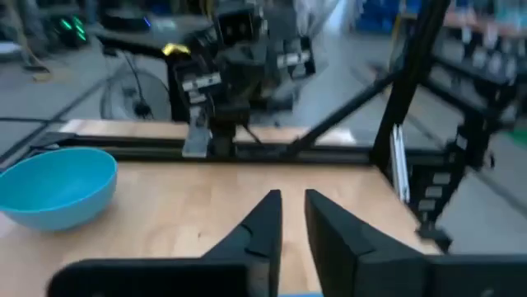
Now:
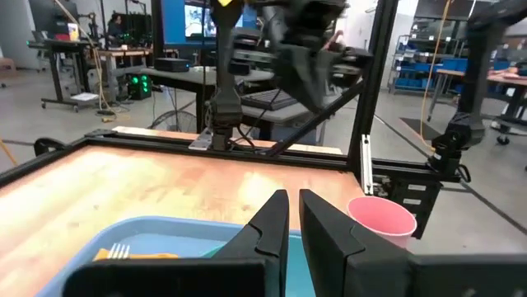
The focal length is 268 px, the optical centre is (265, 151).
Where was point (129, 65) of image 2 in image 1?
[53, 3]
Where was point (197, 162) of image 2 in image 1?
[196, 175]
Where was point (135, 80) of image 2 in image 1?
[66, 25]
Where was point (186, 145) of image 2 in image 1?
[177, 149]
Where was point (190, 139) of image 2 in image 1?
[179, 136]
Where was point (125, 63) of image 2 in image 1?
[48, 3]
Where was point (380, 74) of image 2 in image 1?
[426, 57]
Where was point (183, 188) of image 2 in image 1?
[194, 225]
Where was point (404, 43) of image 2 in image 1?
out of view
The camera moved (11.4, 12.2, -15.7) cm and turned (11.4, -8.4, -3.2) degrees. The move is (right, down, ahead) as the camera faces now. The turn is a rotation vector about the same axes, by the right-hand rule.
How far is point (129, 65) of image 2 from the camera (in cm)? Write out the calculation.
In image 1: (53, 3)
Lens distortion: small
Without the rotation = (53, 3) rotated by (-11.4, 8.4, 3.2) degrees = (130, 68)
Shift in y = 68 - 65 = 3 px, too small to triangulate
Estimated depth ≈ 516.7 cm
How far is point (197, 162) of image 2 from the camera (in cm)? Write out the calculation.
In image 1: (196, 175)
Lens distortion: small
Without the rotation = (196, 175) rotated by (-11.4, 8.4, 3.2) degrees = (232, 226)
Shift in y = 226 - 162 = 64 px
Pixels from centre = 226 - 151 = 75 px
Depth = (focal length * move down - pixels from centre * move ahead) / shift = (268 * 12.2 - 75 * (-15.7)) / 64 = (3269.6 - (-1177.5)) / 64 = 4447.1 / 64 = 69.5 cm
